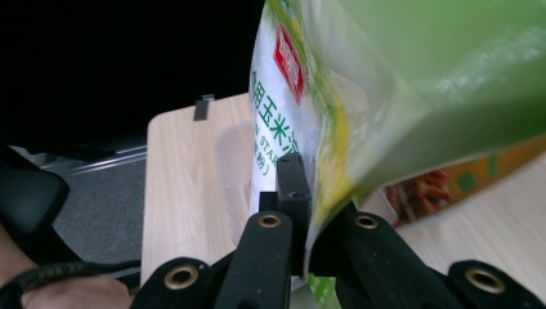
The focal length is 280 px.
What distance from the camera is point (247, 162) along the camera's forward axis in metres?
0.349

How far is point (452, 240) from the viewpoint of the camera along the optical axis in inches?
11.72

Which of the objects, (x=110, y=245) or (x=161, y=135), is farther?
(x=110, y=245)

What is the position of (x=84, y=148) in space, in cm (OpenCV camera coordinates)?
(-82.0, -2.5, 121.1)

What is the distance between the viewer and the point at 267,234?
0.066 m

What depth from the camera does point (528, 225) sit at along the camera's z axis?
0.299m

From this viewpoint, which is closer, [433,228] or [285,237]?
[285,237]

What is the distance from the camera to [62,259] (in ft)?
1.481

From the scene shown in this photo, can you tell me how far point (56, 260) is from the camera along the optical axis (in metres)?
0.444

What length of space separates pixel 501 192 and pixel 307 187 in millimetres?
352

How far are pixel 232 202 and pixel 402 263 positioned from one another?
0.297 metres

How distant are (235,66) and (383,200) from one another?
2.525ft

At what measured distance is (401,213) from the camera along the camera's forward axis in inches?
10.79

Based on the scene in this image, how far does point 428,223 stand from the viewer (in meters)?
0.311

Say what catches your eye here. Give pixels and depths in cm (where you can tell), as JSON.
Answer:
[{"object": "pouch", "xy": [386, 83]}, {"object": "tub", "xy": [233, 160], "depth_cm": 32.5}]

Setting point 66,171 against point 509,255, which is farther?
point 66,171

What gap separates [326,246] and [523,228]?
339 mm

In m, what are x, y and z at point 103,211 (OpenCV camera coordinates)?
(-0.663, 0.225, 1.091)
